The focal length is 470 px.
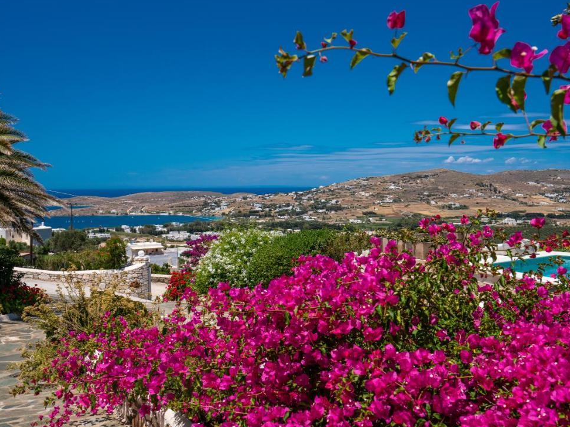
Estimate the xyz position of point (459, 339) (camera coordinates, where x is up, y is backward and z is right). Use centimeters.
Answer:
(-63, -230, 88)

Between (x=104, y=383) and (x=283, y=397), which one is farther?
(x=104, y=383)

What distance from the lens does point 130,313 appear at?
7.04m

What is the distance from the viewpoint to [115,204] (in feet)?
69.0

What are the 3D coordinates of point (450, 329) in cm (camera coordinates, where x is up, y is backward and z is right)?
(-66, -258, 94)

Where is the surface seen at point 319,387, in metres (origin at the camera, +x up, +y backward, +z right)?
(-0.89, -2.39, 0.18)

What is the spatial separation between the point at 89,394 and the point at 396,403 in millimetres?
2501

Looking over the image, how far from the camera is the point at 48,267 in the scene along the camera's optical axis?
15.2 m

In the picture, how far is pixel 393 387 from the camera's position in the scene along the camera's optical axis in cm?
185

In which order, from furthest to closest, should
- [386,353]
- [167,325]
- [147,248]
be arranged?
[147,248], [167,325], [386,353]

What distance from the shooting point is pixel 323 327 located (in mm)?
2231

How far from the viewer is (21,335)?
28.1ft

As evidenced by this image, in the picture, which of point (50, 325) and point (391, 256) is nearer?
point (391, 256)

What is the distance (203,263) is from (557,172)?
4529cm

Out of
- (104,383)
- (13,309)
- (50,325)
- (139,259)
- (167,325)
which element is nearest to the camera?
(104,383)

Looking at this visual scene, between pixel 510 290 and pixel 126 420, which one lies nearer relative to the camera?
pixel 510 290

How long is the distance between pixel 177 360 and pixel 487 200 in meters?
37.1

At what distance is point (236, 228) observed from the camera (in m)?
10.9

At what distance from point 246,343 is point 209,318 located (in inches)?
36.2

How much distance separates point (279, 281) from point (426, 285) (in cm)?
80

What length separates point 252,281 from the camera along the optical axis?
948cm

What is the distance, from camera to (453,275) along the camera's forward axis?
2.72 meters

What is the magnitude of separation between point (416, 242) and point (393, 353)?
1351mm
